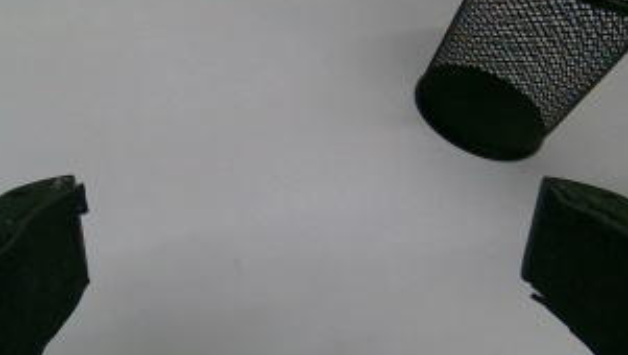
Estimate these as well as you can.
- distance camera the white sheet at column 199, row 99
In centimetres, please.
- The camera sees the white sheet at column 199, row 99 at a depth of 25 centimetres.
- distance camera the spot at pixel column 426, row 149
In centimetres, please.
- The camera sees the spot at pixel column 426, row 149 at a depth of 27 centimetres.
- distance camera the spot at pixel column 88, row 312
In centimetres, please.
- The camera sees the spot at pixel column 88, row 312 at a depth of 16 centimetres.
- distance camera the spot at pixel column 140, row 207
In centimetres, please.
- The camera sees the spot at pixel column 140, row 207 at a depth of 19 centimetres.
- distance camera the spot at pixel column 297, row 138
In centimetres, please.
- The camera sees the spot at pixel column 297, row 138 at a depth of 24 centimetres.
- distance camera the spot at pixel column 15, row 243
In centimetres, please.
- The camera sees the spot at pixel column 15, row 243 at a depth of 6 centimetres.
